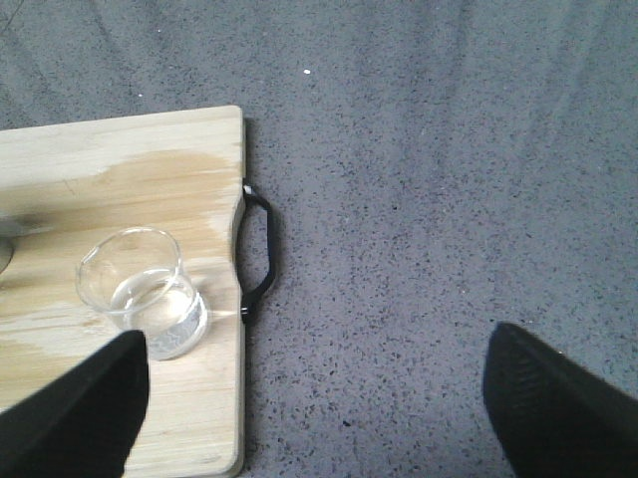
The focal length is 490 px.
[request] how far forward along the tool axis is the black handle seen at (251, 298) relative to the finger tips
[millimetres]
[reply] 161 mm more.
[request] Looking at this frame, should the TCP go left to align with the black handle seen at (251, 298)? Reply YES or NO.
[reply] YES.
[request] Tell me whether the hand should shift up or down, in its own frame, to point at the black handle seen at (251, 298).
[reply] Move down.
